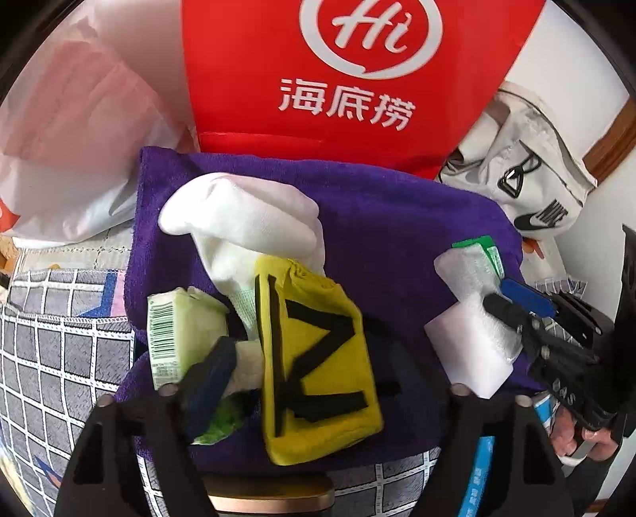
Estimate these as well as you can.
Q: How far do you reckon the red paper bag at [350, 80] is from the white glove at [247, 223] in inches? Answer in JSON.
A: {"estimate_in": 4.7}
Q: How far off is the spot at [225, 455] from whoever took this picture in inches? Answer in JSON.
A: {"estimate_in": 4.2}
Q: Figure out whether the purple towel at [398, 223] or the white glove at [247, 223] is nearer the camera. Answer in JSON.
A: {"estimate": "white glove"}
